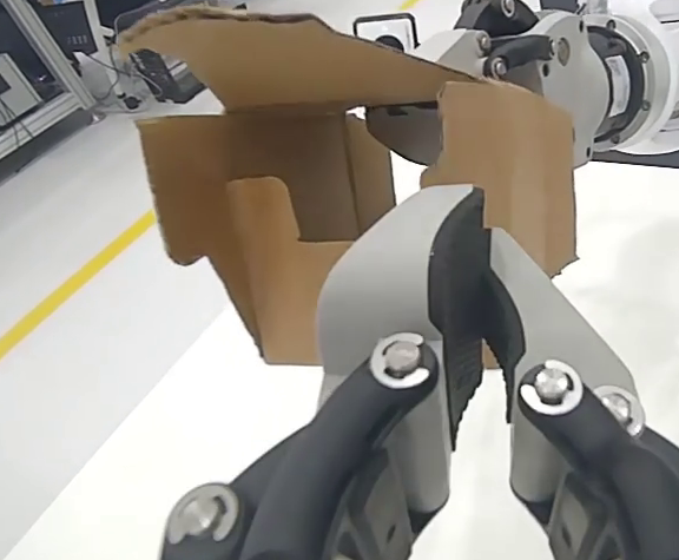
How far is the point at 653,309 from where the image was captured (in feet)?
1.406

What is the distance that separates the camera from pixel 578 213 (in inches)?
21.10

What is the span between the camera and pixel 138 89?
3110mm

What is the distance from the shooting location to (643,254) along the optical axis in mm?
469

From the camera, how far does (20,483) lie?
1.540m

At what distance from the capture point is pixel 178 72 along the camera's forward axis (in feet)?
9.555

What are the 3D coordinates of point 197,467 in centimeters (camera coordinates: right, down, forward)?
(-11.4, 15.3, 50.9)

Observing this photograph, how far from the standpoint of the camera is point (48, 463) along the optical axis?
155.3 cm

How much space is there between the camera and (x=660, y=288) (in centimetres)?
43.9

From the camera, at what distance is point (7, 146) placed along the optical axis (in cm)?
281.7
